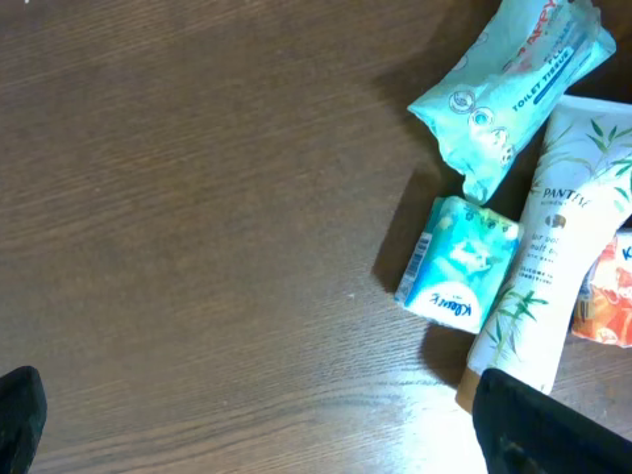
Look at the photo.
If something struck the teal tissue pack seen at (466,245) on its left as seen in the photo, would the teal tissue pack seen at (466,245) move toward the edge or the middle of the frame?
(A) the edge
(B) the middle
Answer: A
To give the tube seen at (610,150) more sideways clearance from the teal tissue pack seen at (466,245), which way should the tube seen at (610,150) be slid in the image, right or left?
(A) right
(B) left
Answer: A
